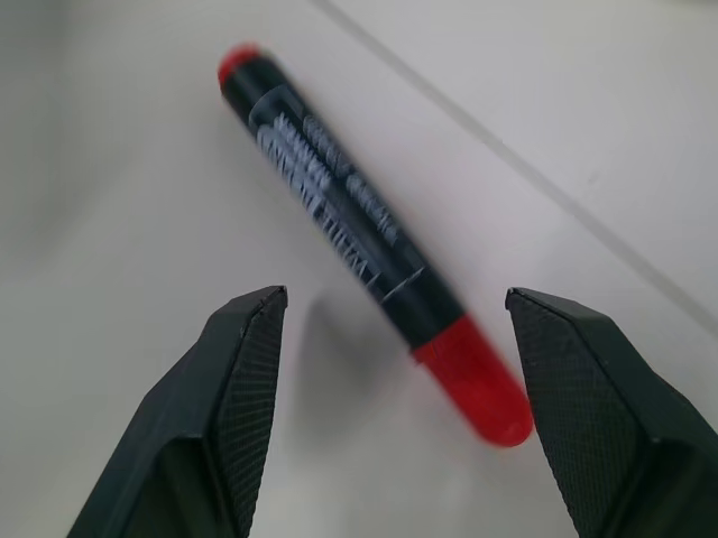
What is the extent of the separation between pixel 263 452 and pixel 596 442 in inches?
2.15

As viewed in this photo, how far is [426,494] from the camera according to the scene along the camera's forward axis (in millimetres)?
106

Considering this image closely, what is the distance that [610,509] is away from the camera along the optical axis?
0.208 ft

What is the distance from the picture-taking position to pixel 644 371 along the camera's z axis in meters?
0.064

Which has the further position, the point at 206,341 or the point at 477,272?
the point at 477,272

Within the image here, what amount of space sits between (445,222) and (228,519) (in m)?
0.096

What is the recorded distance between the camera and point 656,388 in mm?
62

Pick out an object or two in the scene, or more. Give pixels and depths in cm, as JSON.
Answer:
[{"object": "marker", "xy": [370, 241], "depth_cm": 11.2}]

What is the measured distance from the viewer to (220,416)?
6.0 centimetres

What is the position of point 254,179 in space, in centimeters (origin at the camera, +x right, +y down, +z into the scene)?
(-2.9, -2.6, 13.2)

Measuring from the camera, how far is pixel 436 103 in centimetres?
14.2

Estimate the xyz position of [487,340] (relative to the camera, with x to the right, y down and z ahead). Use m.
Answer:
(0.034, 0.018, 0.112)

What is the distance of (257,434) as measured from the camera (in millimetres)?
75

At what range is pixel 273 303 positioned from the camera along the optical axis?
0.300ft

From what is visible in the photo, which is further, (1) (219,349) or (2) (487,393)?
(2) (487,393)

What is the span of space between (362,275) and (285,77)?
2.41 inches

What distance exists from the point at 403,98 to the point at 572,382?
0.336ft
